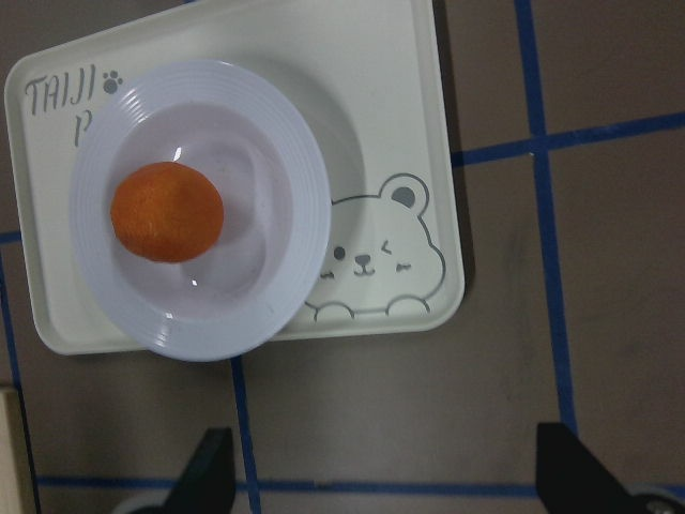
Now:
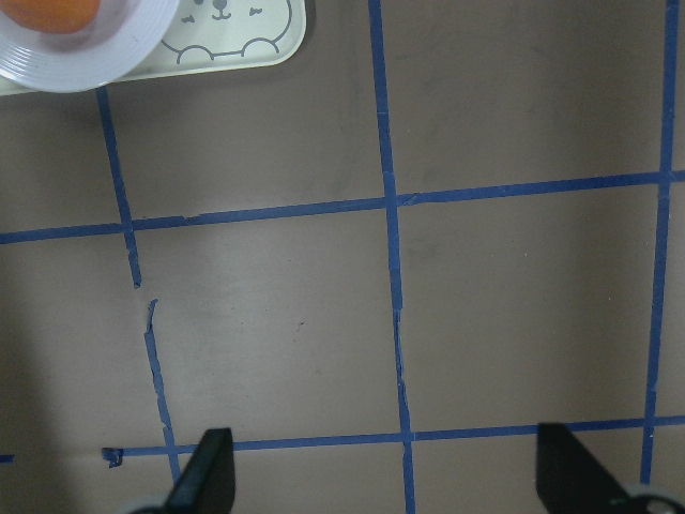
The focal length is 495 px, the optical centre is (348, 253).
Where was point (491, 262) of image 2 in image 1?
out of view
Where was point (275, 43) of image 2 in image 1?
[426, 301]
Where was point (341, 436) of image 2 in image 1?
out of view
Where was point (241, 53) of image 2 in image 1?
[385, 310]
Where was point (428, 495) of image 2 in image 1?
out of view
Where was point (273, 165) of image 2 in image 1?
[424, 438]
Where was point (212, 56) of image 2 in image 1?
[353, 313]
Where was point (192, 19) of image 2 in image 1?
[332, 276]
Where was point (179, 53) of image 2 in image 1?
[316, 309]
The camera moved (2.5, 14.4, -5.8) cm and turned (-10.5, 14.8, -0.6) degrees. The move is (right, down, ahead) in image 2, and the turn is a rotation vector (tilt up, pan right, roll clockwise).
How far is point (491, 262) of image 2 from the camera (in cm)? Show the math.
Match in image 1: out of view, so can't triangulate
Depth by eye: about 45.4 cm
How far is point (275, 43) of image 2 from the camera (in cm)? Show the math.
Match in image 1: (426, 301)
Lens distortion: small
Without the rotation = (426, 301) rotated by (10.5, -14.8, 0.6) degrees = (297, 210)
Disparity in y = 210 - 43 = 167 px
Pixels from centre = 210 - 253 = -43 px
Depth = (focal length * move down - pixels from centre * move ahead) / disparity = (495 * 14.4 - (-43) * (-5.8)) / 167 = (7128 - 249.4) / 167 = 6878.6 / 167 = 41.2 cm
